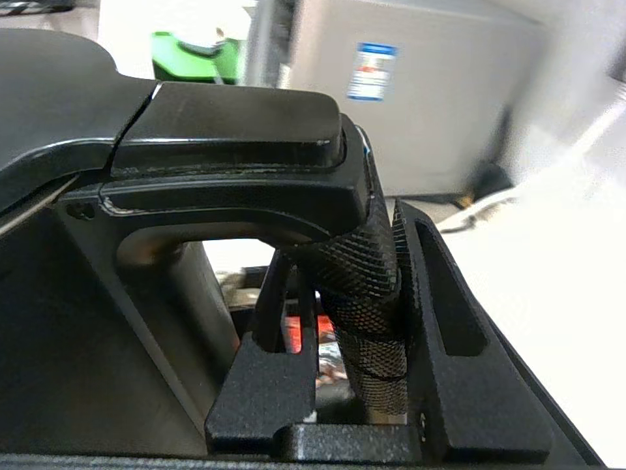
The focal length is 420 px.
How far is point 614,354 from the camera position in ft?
1.686

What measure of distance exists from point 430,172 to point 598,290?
0.276 meters

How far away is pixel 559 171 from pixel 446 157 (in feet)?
0.509

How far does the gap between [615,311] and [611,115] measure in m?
0.244

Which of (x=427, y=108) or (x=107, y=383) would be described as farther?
(x=427, y=108)

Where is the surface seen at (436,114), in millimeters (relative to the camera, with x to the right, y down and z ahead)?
(167, -162, 568)

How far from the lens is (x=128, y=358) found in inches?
4.27

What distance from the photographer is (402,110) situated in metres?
0.544

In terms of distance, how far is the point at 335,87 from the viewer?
48.6 cm

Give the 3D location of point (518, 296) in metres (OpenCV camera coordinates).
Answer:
(0.284, 0.085, 0.576)

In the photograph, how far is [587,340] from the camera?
0.531 m

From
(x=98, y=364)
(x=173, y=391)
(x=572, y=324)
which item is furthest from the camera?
(x=572, y=324)

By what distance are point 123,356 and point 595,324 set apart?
0.602m

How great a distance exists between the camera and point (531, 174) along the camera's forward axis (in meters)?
0.616

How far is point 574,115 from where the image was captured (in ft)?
1.790

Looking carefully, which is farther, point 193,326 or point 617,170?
point 617,170

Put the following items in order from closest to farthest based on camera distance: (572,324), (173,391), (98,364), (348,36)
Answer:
1. (98,364)
2. (173,391)
3. (348,36)
4. (572,324)

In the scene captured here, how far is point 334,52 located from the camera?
1.513 feet

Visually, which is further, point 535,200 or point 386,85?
point 535,200

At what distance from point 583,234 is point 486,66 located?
0.259 metres

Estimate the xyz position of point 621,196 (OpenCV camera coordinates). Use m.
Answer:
(0.380, -0.048, 0.508)

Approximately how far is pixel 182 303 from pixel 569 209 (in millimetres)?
603

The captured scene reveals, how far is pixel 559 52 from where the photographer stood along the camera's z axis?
55.2cm
